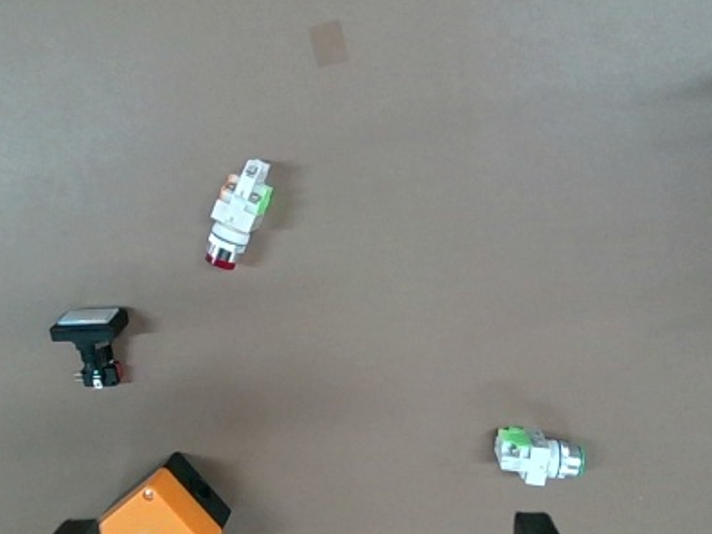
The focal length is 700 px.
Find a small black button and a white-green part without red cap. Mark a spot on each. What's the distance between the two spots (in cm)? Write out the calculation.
Small black button: at (92, 337), depth ≈ 52.3 cm
White-green part without red cap: at (538, 455), depth ≈ 51.1 cm
Gap across the image ≈ 34.3 cm
Depth gap = 52.3 - 51.1 = 1.2 cm
Total distance = sqrt(gap across the image^2 + depth gap^2) = sqrt(34.3^2 + 1.2^2) = 34.3 cm
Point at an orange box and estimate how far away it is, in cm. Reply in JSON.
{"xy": [159, 529], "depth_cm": 51.5}
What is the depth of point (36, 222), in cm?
54.6
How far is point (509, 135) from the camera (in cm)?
50.8
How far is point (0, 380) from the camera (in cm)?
57.2
